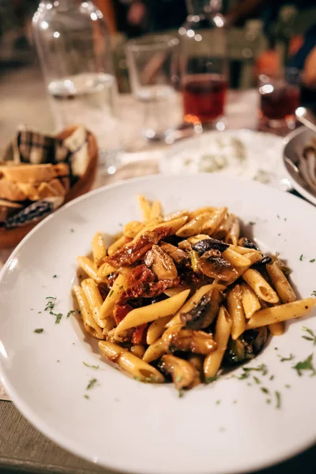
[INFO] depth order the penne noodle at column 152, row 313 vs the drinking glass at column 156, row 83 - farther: drinking glass
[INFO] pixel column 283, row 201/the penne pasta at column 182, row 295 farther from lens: pixel column 283, row 201
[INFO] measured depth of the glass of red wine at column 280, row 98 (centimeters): 64.1
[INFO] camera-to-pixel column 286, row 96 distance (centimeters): 64.1
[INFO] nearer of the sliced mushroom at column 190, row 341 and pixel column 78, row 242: sliced mushroom at column 190, row 341
